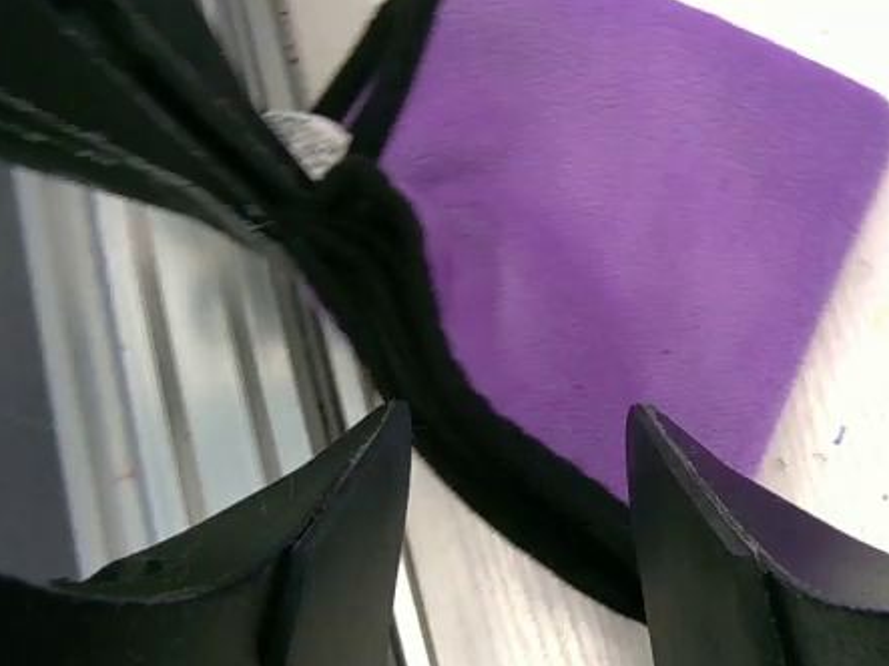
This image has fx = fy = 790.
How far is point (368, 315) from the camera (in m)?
0.18
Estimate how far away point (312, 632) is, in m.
0.09
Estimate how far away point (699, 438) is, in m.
0.20
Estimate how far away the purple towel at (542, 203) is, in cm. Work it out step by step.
Actual size: about 13.4 cm
Opposite edges: (356, 123), (815, 321)
Size in pixels = sqrt((815 - 356)^2 + (321 - 123)^2) = 500 px
Distance from the camera = focal length * actual size / size in pixels = 790 * 13.4 / 500 = 21.2 cm
